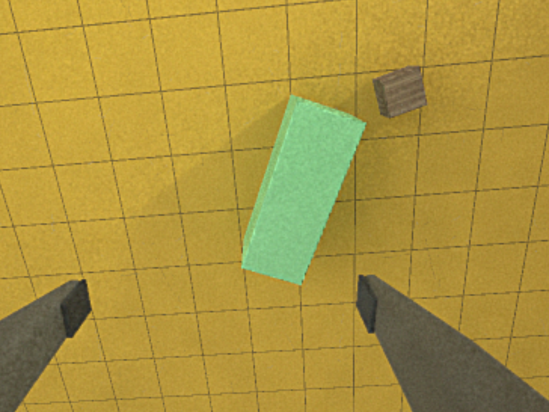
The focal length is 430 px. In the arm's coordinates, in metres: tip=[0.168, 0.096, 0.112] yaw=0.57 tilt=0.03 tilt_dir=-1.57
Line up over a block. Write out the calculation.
Block: at (299, 189)
Where the gripper would land: (243, 170)
Error right in the image ≈ 0.032 m
Error up in the image ≈ 0.000 m
Image right, in the arm's axes = (cos(yaw), sin(yaw)) = (cos(0.57), sin(0.57)) = (0.842, 0.540)
Image up, in the arm's axes = (-sin(yaw), cos(yaw)) = (-0.540, 0.842)
Move = error right * image right + error up * image up = 0.032 * (0.842, 0.540) + 0.000 * (-0.540, 0.842) = (0.027, 0.017) m
Target = tip + move = (0.168, 0.096) + (0.027, 0.017) = (0.195, 0.113) m
Length of the move = sqrt(0.027^2 + 0.017^2) = 0.032 m
Lined up before moving (within 0.02 m)? 0.032 >= 0.02, so no
